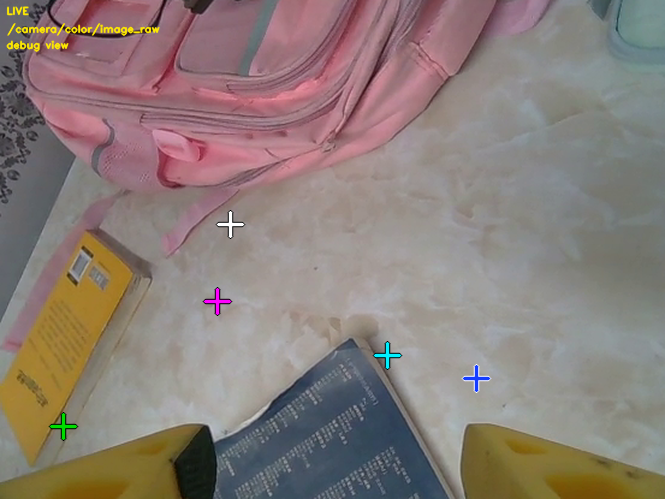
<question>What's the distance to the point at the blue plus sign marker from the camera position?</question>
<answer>Around 10.5 in</answer>
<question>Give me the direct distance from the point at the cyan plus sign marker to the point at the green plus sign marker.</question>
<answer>Around 13.8 in</answer>
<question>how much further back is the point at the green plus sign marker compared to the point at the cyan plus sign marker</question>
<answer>Around 5.9 in</answer>
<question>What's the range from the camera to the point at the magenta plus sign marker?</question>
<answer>Around 15.9 in</answer>
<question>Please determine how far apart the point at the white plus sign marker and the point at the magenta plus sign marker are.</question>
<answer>Around 2.8 in</answer>
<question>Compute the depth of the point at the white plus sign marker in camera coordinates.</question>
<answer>Around 16.8 in</answer>
